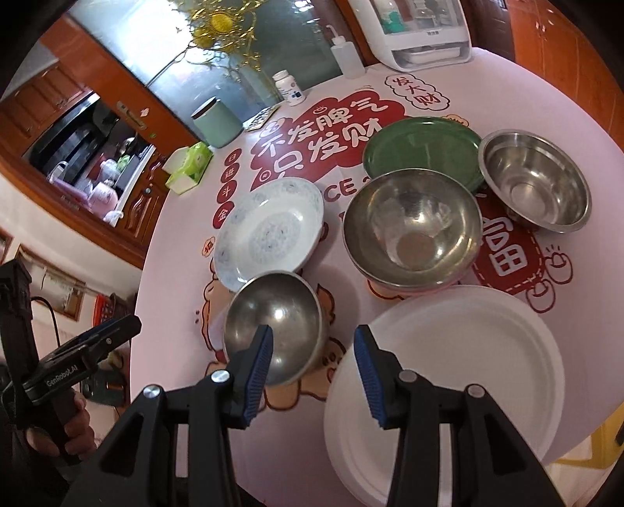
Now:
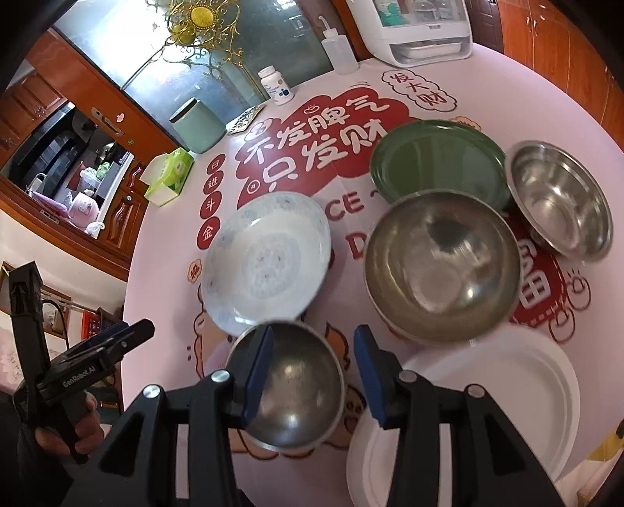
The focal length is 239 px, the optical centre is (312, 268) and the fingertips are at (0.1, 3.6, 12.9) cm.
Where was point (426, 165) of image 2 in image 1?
[411, 154]
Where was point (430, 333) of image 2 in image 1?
[401, 282]
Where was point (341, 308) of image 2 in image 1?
[330, 270]
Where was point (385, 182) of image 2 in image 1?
[373, 168]
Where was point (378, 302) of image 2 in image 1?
[357, 258]
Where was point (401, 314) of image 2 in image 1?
[377, 267]
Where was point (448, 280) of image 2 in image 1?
[418, 243]
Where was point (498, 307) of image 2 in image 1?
[462, 262]
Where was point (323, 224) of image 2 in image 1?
[319, 203]
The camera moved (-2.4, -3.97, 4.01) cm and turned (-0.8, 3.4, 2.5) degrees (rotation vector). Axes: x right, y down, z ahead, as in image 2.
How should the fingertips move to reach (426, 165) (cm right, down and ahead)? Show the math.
Match in image 1: (411, 154)
Lens distortion: significant, but it mostly cancels in the depth
Without the rotation = (411, 154) rotated by (0.8, -3.4, -2.5) degrees = (390, 149)
Parallax in x = 390 - 426 = -36 px
Pixels from centre = 390 - 312 = 78 px
Depth = (focal length × move right - pixels from centre × move ahead) / parallax = (239 × (-2.4) - 78 × 4.01) / (-36) = (-573.6 - 312.78) / (-36) = -886.38 / (-36) = 24.6 cm
Right of the camera ≈ 13.8 cm
Down from the camera ≈ -12.6 cm
From the fingertips = (right, down, depth) - fingertips = (13.8, -12.6, 24.6) - (0.1, 3.6, 12.9) = (13.7, -16.2, 11.7) cm
Between the fingers? no
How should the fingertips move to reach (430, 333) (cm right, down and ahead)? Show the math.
Match in image 1: (401, 282)
Lens distortion: too large to triangulate
Estimated depth ≈ 13.8 cm
Right of the camera ≈ 7.7 cm
Down from the camera ≈ 4.2 cm
From the fingertips = (right, down, depth) - fingertips = (7.7, 4.2, 13.8) - (0.1, 3.6, 12.9) = (7.6, 0.6, 0.9) cm
Between the fingers? no
